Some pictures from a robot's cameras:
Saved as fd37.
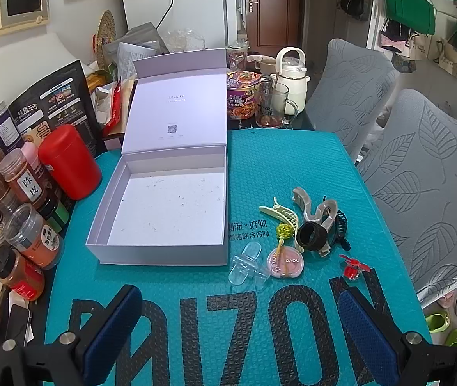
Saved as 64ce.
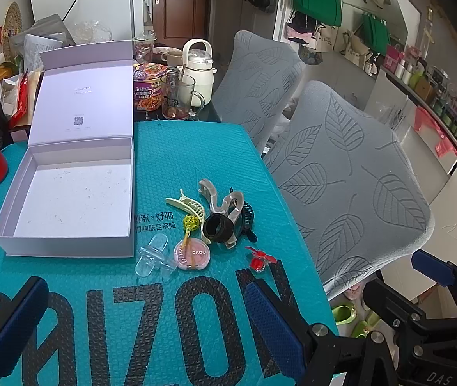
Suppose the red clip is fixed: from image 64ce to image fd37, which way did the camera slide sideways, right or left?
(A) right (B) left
B
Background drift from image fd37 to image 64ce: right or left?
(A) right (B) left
B
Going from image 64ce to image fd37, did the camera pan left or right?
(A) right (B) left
B
